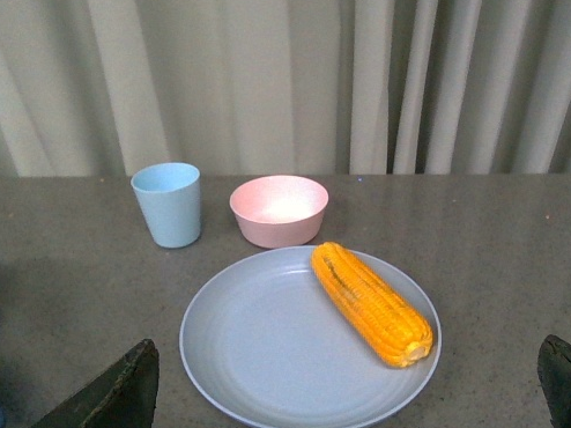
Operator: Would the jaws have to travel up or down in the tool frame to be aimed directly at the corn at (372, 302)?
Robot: down
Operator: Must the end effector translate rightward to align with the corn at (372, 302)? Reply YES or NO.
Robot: YES
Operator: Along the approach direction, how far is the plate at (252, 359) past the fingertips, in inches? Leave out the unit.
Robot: 8.7
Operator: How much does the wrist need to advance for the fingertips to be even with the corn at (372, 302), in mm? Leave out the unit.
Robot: 246
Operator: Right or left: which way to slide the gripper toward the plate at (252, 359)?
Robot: left
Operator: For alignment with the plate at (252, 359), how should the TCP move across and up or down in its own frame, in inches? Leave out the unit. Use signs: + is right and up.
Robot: [-2.3, -8.5]
